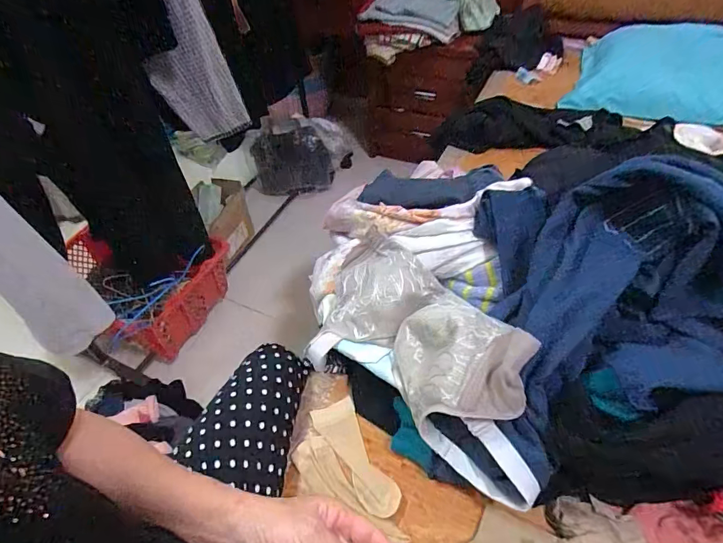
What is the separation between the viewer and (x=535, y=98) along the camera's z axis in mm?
1315

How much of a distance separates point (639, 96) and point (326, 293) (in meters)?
1.051

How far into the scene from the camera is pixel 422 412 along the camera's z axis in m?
0.521

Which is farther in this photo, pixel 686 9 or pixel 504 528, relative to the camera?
pixel 686 9

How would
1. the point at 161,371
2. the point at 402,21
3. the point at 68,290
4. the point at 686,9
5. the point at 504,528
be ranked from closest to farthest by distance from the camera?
the point at 504,528, the point at 68,290, the point at 161,371, the point at 402,21, the point at 686,9

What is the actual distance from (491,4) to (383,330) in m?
1.321

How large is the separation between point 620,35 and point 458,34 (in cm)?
46.9

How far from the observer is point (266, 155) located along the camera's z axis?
158.0 centimetres

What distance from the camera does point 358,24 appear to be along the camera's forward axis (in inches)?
54.10

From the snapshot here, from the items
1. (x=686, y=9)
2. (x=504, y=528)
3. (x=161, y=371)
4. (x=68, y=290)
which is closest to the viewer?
(x=504, y=528)

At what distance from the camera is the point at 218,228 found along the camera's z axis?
4.333 ft

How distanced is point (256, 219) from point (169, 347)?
72.7 centimetres

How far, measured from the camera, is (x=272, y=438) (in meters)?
0.554

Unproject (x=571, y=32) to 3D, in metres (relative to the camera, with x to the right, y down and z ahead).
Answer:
(0.719, -0.825, 1.531)

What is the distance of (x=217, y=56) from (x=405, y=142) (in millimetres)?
1033

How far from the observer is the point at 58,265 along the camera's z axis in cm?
69.3

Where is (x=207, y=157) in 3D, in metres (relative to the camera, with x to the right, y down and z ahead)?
(-0.677, -0.497, 1.792)

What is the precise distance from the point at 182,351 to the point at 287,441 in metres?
0.764

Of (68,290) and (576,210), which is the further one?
(68,290)

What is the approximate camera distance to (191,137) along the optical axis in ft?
5.530

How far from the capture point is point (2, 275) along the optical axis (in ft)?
2.092

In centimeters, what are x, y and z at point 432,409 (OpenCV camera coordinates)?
(8.1, 16.2, 50.5)

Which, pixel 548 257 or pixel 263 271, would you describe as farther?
pixel 263 271
